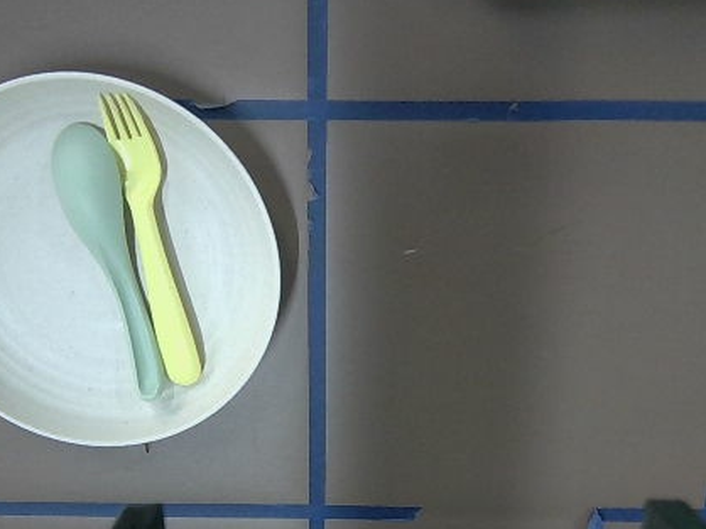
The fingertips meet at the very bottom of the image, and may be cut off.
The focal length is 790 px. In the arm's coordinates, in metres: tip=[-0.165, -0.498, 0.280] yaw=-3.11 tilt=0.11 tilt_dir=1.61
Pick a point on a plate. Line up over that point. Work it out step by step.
Plate: at (14, 306)
Where the gripper would land: (376, 238)
Offset right in the image ≈ -0.202 m
Offset up in the image ≈ -0.035 m
Image right, in the arm's axes = (cos(yaw), sin(yaw)) = (cos(-3.11), sin(-3.11)) = (-1.000, -0.032)
Image up, in the arm's axes = (-sin(yaw), cos(yaw)) = (0.032, -1.000)
Move = offset right × image right + offset up × image up = -0.202 × (-1.000, -0.032) + (-0.035) × (0.032, -1.000) = (0.201, 0.041) m
New position = tip + move = (-0.165, -0.498) + (0.201, 0.041) = (0.036, -0.457) m
Distance to move = √(0.201² + 0.041²) = 0.205 m
Lined up to begin with (within 0.02 m)? 0.205 ≥ 0.02, so no
